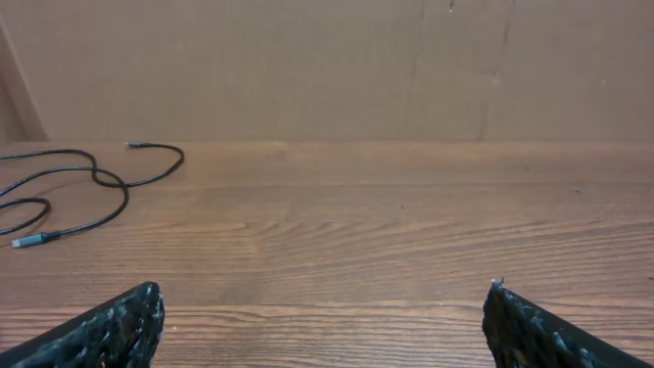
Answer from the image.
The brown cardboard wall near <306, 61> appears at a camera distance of 22.0 inches.
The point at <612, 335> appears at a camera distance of 10.8 inches.
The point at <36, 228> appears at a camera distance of 15.3 inches.
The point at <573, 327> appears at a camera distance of 2.7 inches.
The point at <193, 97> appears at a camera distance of 23.0 inches.
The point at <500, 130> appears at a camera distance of 24.5 inches.
